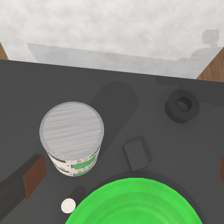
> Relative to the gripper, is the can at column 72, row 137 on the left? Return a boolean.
true
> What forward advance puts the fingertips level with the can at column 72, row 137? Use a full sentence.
Along where the gripper points, the separation between its tips and the can at column 72, row 137 is 118mm.
